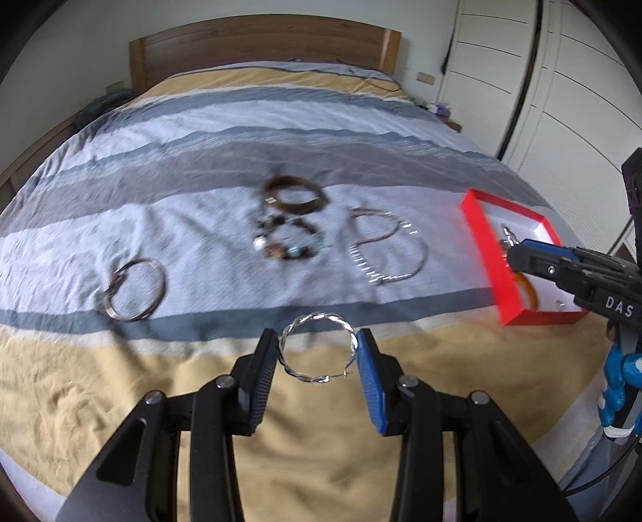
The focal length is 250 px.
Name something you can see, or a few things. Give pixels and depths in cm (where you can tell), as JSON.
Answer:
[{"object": "brown bangle", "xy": [294, 196]}, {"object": "beaded bracelet", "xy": [289, 239]}, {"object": "silver chain necklace", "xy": [387, 247]}, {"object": "plain silver bangle", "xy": [137, 290]}, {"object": "twisted silver hoop", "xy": [318, 348]}, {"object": "bedspread", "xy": [201, 161], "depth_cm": 34.1}]

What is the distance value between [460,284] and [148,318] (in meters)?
0.308

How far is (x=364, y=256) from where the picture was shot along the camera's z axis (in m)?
0.246

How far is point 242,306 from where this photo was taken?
0.627ft

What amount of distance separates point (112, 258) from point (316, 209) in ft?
0.809

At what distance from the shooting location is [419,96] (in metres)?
1.512

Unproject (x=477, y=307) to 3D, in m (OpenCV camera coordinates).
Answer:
(0.168, 0.039, 0.217)

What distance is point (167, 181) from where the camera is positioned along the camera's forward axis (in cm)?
30.4

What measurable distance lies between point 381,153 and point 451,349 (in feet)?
1.218

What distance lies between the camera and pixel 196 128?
1.503ft

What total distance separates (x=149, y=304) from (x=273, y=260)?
0.125 meters

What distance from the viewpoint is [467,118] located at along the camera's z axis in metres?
1.304

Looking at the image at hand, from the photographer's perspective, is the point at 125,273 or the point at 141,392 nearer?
the point at 141,392

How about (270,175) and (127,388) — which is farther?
(270,175)

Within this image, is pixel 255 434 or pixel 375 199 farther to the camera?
pixel 375 199

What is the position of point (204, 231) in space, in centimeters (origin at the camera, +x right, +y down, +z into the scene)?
(-12.0, -4.1, 24.2)

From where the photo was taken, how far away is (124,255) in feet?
0.680

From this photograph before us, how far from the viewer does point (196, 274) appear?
20.4 cm
